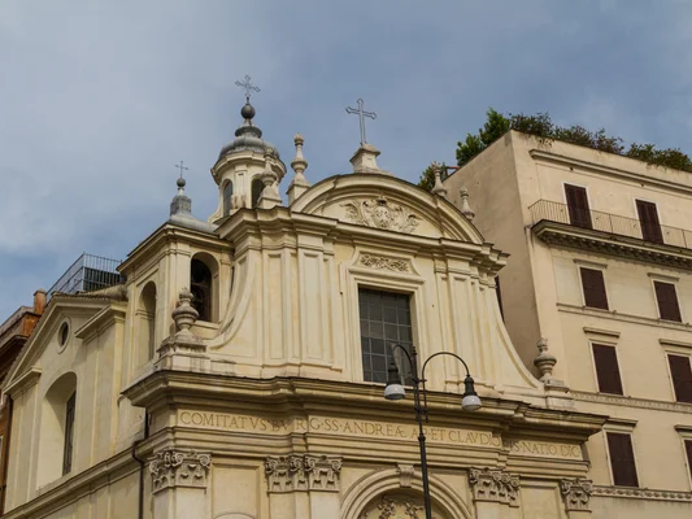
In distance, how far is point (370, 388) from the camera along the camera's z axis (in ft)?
72.6

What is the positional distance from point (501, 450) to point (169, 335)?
822 centimetres

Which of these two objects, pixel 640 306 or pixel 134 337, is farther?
pixel 640 306

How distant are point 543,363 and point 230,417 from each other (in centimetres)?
878

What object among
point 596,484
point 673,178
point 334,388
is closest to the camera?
point 334,388

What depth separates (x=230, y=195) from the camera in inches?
1266

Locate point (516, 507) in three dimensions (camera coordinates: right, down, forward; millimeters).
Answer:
(4001, 5849, 23816)

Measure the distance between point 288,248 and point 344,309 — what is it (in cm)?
193

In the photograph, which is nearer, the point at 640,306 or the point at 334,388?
the point at 334,388

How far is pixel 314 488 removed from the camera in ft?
69.0

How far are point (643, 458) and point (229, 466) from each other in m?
11.6

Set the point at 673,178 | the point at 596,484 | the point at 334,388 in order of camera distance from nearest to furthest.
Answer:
1. the point at 334,388
2. the point at 596,484
3. the point at 673,178

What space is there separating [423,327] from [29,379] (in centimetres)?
1208

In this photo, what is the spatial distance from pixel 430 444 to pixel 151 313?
750cm

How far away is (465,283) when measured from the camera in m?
25.7

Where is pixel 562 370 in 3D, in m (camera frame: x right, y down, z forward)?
(5.73, 2.93, 26.76)

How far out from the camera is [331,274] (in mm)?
23909

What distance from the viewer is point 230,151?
32.5m

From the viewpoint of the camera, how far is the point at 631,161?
31.5 m

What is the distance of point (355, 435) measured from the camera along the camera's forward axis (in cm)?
2200

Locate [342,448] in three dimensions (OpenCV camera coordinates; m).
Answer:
(-0.08, 4.05, 21.74)

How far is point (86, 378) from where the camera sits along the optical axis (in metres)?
26.0

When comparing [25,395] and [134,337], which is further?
[25,395]
